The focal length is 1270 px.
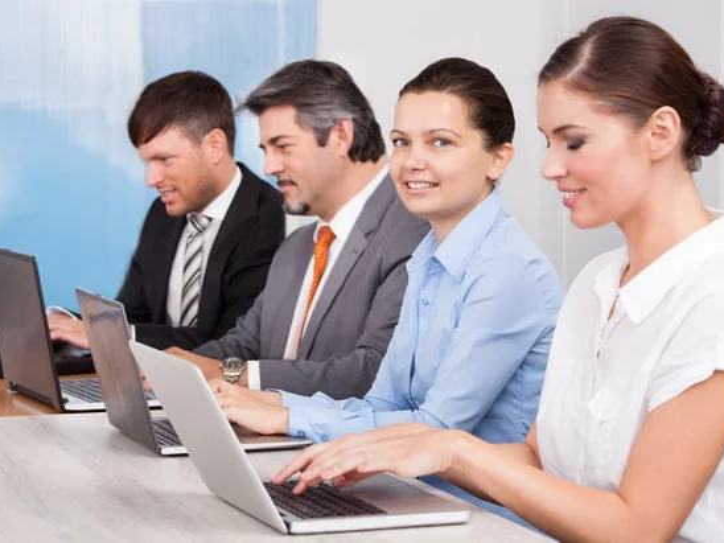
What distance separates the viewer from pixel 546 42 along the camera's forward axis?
5.50 meters

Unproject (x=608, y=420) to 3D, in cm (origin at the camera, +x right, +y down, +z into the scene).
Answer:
(35, 21, 181)

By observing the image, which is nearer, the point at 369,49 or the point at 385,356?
the point at 385,356

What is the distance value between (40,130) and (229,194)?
188 cm

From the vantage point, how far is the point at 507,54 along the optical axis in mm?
5616

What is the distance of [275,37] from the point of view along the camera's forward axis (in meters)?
5.93

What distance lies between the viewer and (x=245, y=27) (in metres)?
5.89

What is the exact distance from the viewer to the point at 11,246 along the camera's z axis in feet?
18.6

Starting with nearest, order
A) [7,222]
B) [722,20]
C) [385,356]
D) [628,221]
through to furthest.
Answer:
1. [628,221]
2. [385,356]
3. [722,20]
4. [7,222]

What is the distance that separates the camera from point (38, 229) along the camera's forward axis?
18.8 feet

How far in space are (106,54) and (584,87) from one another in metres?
4.25

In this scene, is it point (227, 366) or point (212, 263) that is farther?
point (212, 263)

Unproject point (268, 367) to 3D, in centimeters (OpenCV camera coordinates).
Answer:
(-22, 22, 296)

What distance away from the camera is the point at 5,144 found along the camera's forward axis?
5.64 metres

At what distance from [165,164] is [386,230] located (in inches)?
49.7

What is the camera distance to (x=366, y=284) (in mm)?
3119

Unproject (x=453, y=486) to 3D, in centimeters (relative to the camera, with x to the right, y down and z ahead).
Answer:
(16, 37, 222)

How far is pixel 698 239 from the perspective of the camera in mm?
1801

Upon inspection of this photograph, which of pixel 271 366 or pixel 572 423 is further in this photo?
pixel 271 366

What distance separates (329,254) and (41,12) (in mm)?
2916

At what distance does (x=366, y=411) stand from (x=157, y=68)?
12.2ft

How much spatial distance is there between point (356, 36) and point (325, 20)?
0.56ft

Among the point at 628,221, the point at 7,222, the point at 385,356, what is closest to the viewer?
the point at 628,221
